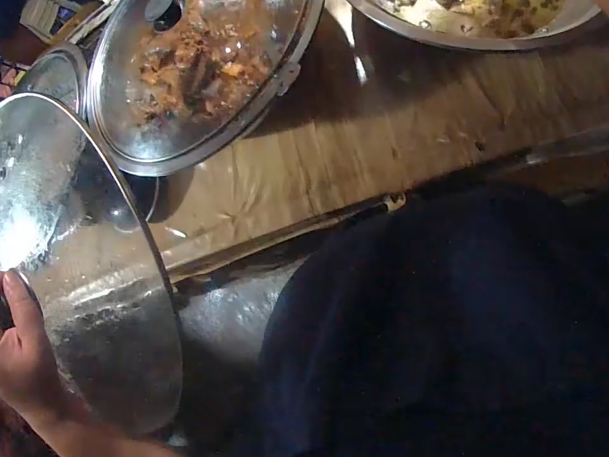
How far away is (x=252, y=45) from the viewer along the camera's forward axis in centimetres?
41.9

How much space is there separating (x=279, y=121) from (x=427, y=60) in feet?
0.61

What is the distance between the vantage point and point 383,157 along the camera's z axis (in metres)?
0.40

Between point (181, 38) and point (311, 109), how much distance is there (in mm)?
200

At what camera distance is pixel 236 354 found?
5.337 feet

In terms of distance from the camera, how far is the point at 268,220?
44.0cm

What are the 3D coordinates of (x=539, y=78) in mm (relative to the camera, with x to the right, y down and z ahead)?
(251, -172, 349)

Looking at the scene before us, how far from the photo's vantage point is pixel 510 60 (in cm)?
36.2

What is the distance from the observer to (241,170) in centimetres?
46.4

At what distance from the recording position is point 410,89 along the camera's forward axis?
0.40 m

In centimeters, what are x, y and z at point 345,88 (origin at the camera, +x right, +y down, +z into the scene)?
(4.2, -16.0, 42.3)

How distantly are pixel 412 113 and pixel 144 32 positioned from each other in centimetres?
38.4

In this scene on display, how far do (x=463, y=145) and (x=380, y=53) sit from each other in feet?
0.50

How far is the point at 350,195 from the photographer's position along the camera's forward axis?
1.329ft

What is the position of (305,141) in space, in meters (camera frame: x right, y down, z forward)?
(-0.001, -0.098, 0.435)

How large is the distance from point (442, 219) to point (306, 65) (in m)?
0.25

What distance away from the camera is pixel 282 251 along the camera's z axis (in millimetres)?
1326
